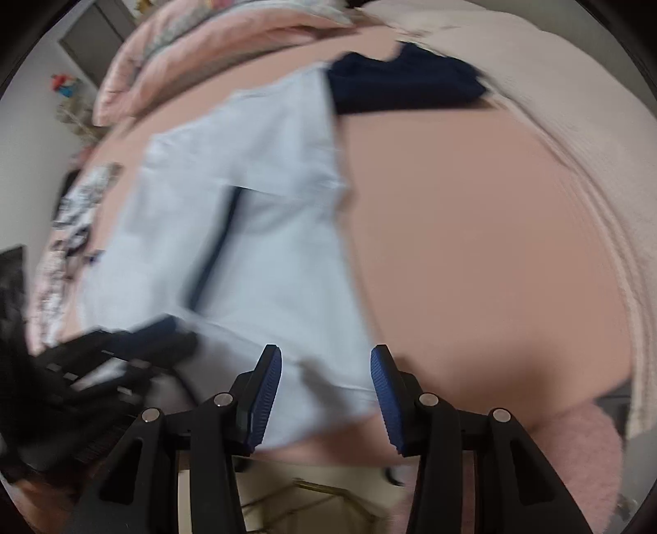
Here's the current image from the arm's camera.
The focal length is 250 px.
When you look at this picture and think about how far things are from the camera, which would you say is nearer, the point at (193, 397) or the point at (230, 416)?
the point at (230, 416)

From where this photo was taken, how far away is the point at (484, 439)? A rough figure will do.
6 centimeters

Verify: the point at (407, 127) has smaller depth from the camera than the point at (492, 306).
no

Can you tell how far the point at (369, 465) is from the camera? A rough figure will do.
13 centimeters

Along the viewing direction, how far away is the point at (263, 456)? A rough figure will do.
15 centimeters

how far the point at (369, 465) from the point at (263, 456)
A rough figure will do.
7 centimeters

